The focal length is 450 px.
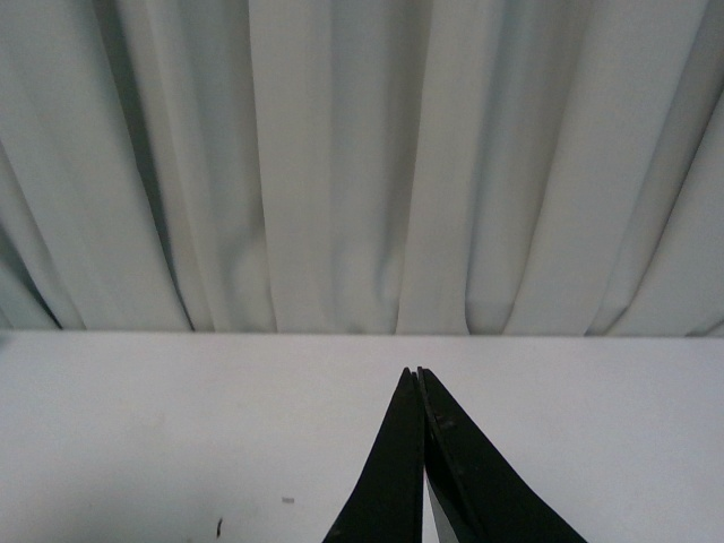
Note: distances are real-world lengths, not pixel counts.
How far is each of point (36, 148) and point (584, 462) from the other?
56.6cm

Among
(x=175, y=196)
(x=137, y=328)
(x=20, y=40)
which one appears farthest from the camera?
(x=137, y=328)

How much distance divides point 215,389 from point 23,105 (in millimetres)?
313

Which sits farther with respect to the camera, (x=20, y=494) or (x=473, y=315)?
(x=473, y=315)

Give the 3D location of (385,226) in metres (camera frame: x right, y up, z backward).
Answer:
(0.023, 0.051, -0.456)

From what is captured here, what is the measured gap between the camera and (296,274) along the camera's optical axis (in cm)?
48.7

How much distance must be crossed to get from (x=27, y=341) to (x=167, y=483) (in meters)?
0.313

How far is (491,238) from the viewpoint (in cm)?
46.4

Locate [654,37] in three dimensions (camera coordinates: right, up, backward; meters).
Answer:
(0.218, 0.179, -0.334)

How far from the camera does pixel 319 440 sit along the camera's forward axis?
1.338 feet

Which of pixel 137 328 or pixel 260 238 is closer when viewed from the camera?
pixel 260 238

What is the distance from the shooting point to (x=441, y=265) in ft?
1.519

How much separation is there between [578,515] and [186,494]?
310mm

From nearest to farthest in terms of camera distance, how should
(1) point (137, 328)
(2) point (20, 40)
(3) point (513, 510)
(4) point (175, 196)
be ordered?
(3) point (513, 510)
(2) point (20, 40)
(4) point (175, 196)
(1) point (137, 328)

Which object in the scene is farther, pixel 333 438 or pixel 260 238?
pixel 260 238

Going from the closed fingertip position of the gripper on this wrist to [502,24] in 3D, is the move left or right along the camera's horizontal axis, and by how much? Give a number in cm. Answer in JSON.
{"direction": "right", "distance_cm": 10.2}

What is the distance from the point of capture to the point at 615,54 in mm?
343

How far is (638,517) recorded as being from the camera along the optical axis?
34.2cm

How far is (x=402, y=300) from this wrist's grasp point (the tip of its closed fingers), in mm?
399

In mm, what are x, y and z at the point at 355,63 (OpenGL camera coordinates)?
(-5, 175, -368)

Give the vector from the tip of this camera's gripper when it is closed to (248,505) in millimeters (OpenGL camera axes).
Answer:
(-98, -158, -253)

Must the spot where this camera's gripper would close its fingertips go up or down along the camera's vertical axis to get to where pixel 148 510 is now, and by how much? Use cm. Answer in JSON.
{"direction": "down", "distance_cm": 16.2}

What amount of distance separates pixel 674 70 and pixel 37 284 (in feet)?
2.203

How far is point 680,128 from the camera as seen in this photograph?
39.2 centimetres

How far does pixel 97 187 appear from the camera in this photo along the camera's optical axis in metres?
0.435

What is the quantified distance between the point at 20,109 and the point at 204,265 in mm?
210

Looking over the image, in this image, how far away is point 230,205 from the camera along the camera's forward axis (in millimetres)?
457
